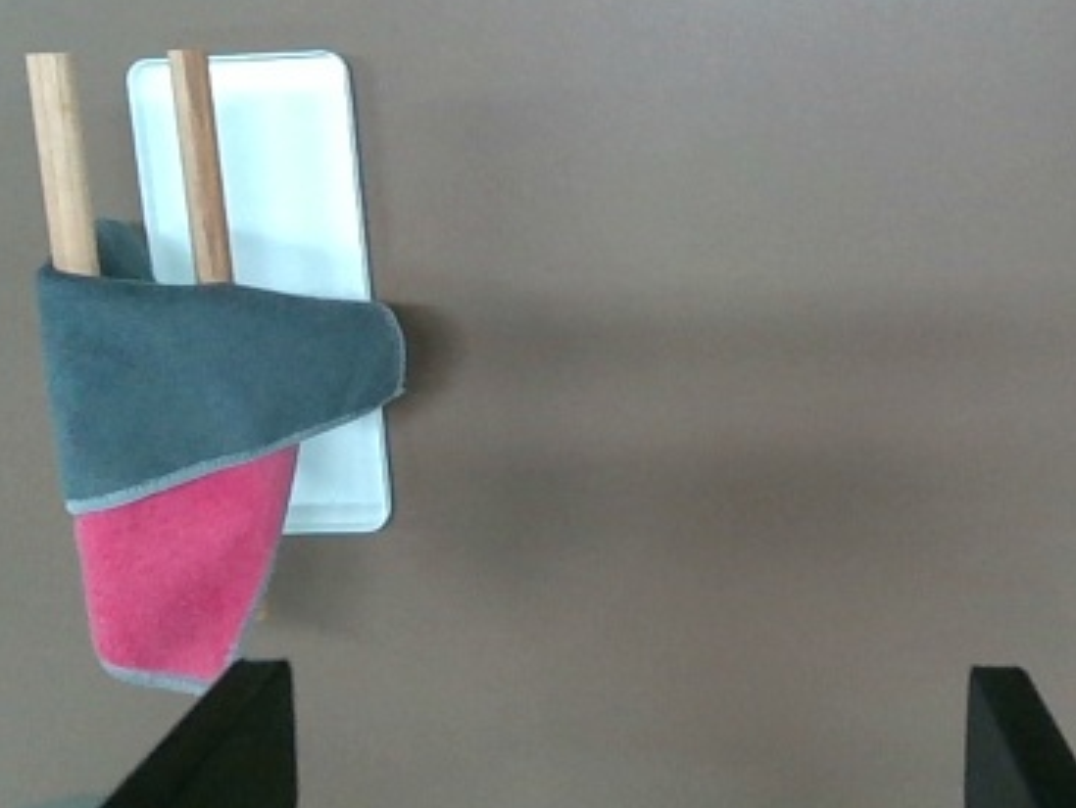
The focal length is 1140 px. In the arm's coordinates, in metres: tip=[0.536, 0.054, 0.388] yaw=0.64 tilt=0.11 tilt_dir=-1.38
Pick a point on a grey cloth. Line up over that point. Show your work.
Grey cloth: at (180, 383)
Going straight down, the gripper lands at: (728, 230)
Offset right in the image ≈ -0.211 m
Offset up in the image ≈ -0.037 m
Image right, in the arm's axes = (cos(yaw), sin(yaw)) = (cos(0.64), sin(0.64)) = (0.802, 0.597)
Image up, in the arm's axes = (-sin(yaw), cos(yaw)) = (-0.597, 0.802)
Move = offset right * image right + offset up * image up = -0.211 * (0.802, 0.597) + (-0.037) * (-0.597, 0.802) = (-0.147, -0.156) m
New position = tip + move = (0.536, 0.054) + (-0.147, -0.156) = (0.389, -0.102) m
Distance to move = sqrt((-0.147)^2 + (-0.156)^2) = 0.214 m
Lined up already (within 0.02 m)? 0.214 >= 0.02, so no
